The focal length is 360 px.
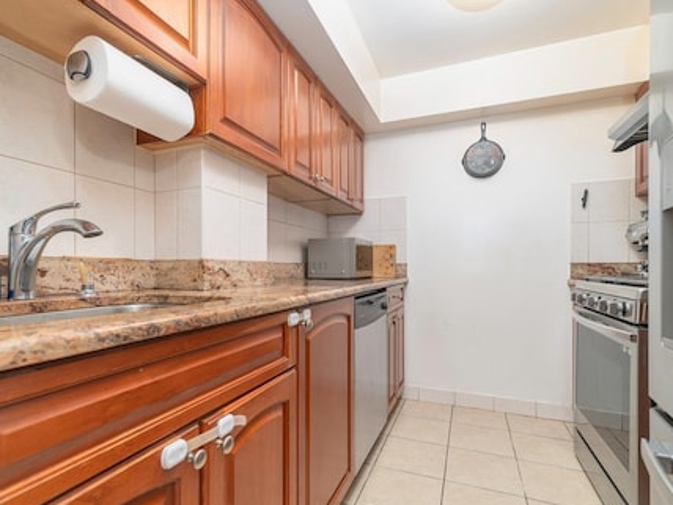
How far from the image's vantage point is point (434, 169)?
2640 millimetres

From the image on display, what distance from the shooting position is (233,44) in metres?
1.31

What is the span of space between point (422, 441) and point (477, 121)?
2100 millimetres

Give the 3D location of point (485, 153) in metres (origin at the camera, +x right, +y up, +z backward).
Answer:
(1.01, 0.67, -2.51)

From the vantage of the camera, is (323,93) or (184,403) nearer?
(184,403)

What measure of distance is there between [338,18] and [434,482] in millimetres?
2200

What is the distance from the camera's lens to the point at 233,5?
132 cm

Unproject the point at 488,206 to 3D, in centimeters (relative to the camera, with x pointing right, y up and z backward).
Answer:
(104, 30, -250)

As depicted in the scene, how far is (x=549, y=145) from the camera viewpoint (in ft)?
7.90

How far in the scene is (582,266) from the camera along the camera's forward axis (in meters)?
2.28

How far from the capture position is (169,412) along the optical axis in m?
0.57

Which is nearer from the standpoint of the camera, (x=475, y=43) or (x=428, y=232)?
(x=475, y=43)

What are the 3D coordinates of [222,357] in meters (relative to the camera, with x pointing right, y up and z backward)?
(-0.23, -0.21, -0.69)

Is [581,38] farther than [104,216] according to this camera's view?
Yes

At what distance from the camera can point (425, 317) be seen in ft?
8.57

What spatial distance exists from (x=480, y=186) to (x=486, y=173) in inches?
3.5

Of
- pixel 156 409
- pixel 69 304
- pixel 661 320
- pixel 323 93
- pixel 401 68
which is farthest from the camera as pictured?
pixel 401 68

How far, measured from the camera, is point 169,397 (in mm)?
573

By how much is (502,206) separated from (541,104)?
66 cm

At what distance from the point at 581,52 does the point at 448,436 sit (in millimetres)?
2357

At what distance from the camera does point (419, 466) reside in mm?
1690

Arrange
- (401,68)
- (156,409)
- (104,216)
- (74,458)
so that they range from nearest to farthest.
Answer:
1. (74,458)
2. (156,409)
3. (104,216)
4. (401,68)

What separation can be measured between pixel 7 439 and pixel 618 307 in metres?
1.68
